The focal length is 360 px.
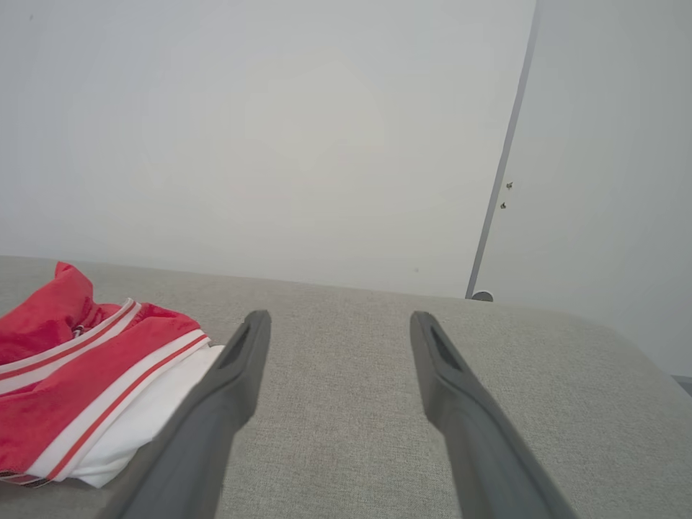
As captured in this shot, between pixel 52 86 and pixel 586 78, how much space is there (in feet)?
2.82

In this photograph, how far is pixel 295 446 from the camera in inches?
9.14

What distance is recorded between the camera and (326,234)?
646mm

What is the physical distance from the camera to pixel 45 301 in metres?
0.23

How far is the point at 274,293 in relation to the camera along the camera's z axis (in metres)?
0.44

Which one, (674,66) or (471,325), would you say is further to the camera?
(674,66)

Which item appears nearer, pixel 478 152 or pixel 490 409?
pixel 490 409

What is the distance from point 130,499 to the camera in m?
0.05

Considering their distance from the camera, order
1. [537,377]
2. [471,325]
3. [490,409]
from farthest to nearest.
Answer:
[471,325]
[537,377]
[490,409]

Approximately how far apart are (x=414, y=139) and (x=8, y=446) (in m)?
0.57

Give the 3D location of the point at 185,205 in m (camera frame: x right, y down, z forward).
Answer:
(-0.289, -0.097, 0.643)

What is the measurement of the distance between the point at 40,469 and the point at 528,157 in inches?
28.29

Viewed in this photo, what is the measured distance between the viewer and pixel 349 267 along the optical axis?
2.188ft

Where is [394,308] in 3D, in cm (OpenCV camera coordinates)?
(5.8, 5.8, 42.3)

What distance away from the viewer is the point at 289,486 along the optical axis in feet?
0.68

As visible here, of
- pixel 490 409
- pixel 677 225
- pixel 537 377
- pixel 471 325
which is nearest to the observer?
pixel 490 409

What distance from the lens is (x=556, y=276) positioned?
2.308 feet

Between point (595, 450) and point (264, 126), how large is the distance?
1.898 feet

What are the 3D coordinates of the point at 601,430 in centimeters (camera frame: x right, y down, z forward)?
(20.1, 13.4, 26.9)

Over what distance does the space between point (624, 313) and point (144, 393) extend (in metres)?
0.85

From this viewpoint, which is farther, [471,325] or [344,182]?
[344,182]

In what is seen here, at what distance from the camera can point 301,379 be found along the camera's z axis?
0.29m

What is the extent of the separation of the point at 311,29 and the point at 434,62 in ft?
0.60
